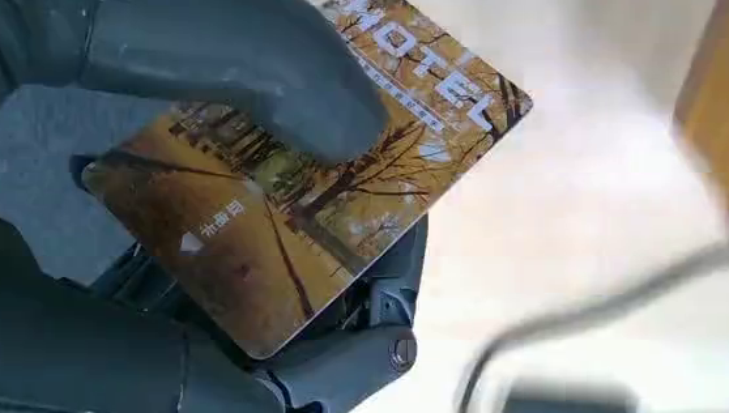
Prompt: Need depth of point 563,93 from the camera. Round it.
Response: 22 cm.

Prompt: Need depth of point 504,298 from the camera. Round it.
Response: 29 cm.

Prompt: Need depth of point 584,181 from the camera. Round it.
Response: 24 cm.

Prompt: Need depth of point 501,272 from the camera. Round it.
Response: 28 cm.

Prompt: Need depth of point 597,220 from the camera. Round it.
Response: 25 cm.

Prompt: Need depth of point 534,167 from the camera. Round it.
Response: 24 cm.

